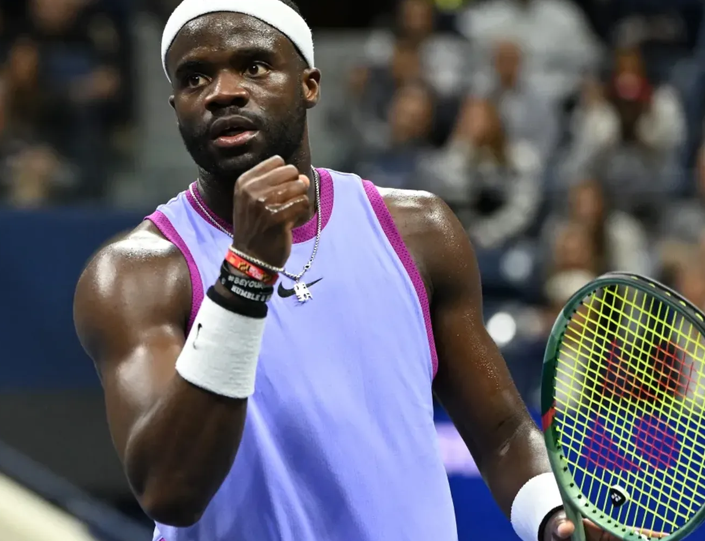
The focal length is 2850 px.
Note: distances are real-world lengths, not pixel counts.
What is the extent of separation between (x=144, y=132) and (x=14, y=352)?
3.20 m

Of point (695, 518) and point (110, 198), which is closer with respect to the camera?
point (695, 518)

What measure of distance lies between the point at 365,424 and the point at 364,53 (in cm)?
1531

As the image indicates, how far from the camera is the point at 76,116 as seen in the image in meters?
17.0

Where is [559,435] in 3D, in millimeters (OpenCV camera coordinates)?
(423, 338, 5835)

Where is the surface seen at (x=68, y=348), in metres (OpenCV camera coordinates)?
(-1.53, 0.42, 15.36)

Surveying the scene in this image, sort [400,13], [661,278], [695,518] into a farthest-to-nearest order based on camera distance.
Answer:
[400,13], [661,278], [695,518]

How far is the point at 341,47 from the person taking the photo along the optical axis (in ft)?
69.0

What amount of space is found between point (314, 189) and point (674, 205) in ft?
31.0

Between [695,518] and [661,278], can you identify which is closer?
[695,518]

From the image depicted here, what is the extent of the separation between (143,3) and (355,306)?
53.8ft

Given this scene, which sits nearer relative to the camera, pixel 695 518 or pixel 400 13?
pixel 695 518

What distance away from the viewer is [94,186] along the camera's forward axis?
16.4 m

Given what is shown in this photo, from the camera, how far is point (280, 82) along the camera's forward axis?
5532 mm

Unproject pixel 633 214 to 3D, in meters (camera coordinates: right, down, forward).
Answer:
(1.52, -0.30, 15.47)

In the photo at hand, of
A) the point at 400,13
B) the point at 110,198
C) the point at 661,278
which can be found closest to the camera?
the point at 661,278

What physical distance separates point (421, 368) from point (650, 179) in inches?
414

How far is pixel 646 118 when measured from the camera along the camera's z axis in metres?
17.1

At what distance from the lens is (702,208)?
594 inches

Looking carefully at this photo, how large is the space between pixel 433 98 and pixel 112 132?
6.49 ft

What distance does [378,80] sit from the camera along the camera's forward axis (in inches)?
715

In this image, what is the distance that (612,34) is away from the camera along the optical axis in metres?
20.2

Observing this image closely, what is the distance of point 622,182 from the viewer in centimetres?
1594
